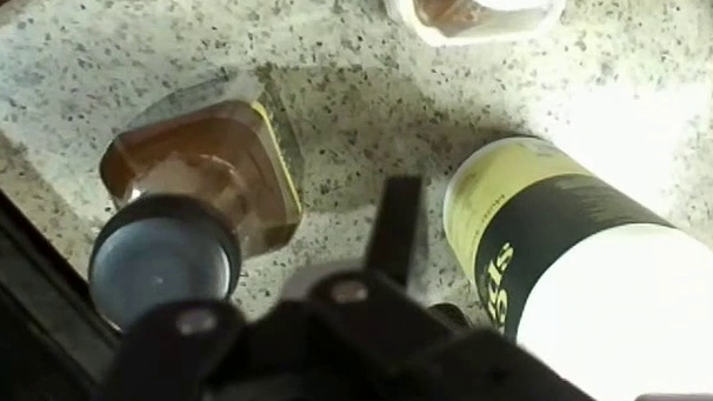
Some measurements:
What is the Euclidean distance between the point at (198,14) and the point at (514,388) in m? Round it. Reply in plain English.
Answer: About 0.39 m apart.
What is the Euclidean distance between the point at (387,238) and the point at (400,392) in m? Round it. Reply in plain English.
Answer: About 0.04 m apart.
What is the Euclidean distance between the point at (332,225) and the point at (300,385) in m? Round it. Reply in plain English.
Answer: About 0.36 m apart.
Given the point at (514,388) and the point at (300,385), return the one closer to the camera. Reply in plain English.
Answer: The point at (514,388), it seems.
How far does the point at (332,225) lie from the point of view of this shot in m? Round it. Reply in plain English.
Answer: About 0.48 m.
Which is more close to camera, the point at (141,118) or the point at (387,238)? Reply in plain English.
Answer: The nearer one is the point at (387,238).
